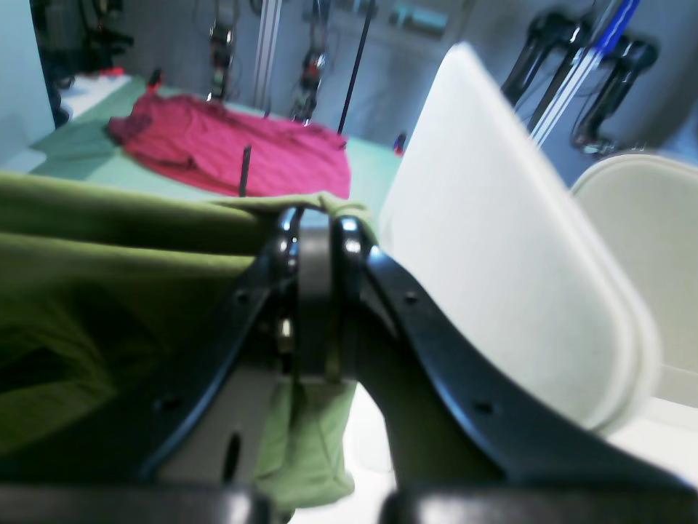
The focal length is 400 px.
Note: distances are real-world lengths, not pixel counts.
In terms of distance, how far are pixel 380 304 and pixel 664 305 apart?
864 millimetres

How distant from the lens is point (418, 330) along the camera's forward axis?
73 mm

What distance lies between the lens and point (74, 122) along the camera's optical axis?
105.3cm

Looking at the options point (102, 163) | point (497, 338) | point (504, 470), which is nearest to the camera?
point (504, 470)

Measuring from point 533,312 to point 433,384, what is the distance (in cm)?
36.9

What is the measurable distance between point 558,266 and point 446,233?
0.27 meters

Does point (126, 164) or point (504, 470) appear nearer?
point (504, 470)

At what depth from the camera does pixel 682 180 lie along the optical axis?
1.981 feet

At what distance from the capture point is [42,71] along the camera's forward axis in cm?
90.1

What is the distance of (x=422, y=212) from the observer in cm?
75.8

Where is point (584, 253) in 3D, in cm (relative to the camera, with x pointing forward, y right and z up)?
(34.4, 19.6, 0.7)

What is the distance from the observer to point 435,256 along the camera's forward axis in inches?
25.72

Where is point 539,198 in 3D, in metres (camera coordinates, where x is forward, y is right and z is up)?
(0.412, 0.191, 0.064)

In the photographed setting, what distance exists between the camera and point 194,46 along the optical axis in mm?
1422

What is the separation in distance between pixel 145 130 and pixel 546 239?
1.10 m

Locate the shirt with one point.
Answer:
(4, 291)

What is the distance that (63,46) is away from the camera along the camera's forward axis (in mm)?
1328

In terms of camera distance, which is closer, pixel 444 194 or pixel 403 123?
pixel 444 194
